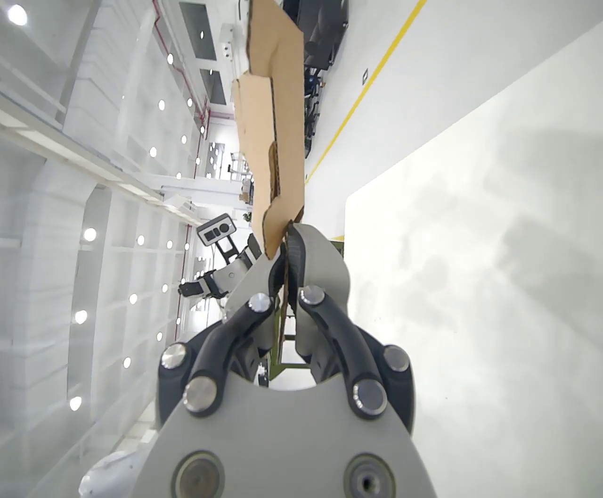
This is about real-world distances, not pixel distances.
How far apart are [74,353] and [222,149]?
237.19 inches

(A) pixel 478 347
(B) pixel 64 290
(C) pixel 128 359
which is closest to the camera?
(A) pixel 478 347

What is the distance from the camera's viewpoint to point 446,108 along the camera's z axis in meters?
1.050

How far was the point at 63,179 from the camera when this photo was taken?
347.2 cm

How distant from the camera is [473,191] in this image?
300 millimetres

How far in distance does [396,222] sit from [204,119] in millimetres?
8004

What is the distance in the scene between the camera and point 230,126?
22.369ft

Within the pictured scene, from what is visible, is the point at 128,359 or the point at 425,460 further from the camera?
the point at 128,359

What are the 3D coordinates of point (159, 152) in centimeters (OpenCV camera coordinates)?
(-345.4, -219.4, 558.0)

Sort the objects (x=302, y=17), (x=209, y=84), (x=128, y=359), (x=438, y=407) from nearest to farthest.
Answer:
(x=438, y=407), (x=302, y=17), (x=128, y=359), (x=209, y=84)

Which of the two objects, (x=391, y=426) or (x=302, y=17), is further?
(x=302, y=17)

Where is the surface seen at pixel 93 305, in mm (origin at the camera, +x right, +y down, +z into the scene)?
(-3911, 1319, 4113)

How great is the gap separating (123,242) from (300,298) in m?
6.171

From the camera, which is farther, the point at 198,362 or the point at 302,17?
the point at 302,17

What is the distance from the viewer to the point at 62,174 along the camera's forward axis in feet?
11.325

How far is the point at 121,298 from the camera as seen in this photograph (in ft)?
15.688

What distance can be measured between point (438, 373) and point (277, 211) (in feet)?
1.275

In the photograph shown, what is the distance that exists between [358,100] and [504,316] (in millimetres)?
2356

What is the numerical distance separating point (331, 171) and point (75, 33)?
178.78 inches

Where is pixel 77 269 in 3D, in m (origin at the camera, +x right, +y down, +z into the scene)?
(-4.284, 0.638, 4.142)

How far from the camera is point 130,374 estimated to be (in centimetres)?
493.7

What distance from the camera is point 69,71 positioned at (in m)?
3.044

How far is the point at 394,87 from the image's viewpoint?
151.9 centimetres
